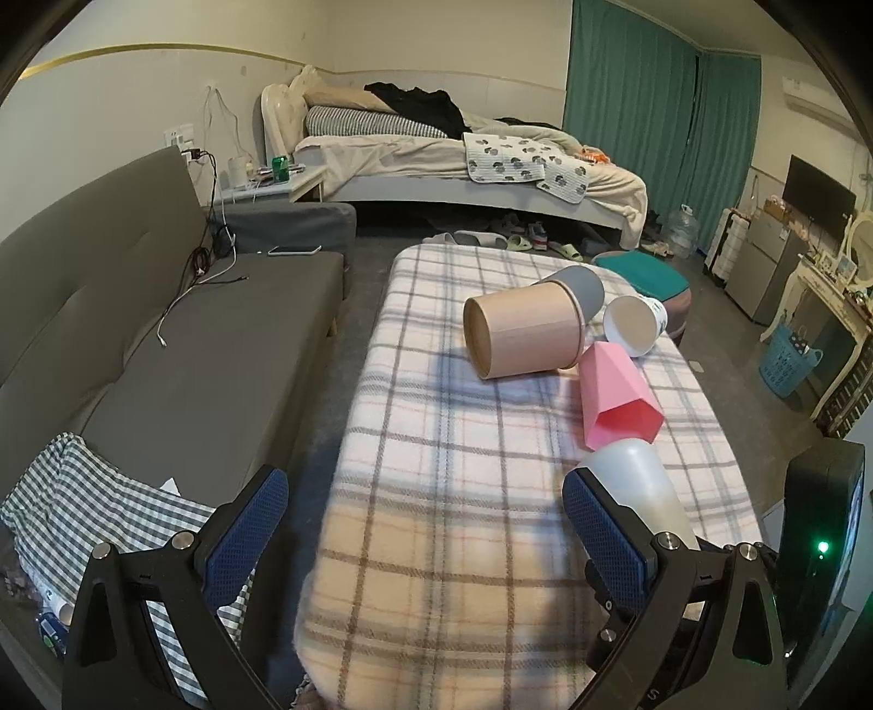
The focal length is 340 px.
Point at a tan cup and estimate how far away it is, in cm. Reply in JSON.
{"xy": [532, 329], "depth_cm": 26.2}
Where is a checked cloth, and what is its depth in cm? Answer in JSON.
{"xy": [447, 590], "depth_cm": 17.3}
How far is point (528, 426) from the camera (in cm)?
26.7
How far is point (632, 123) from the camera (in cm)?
218.5
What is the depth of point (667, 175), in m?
2.48
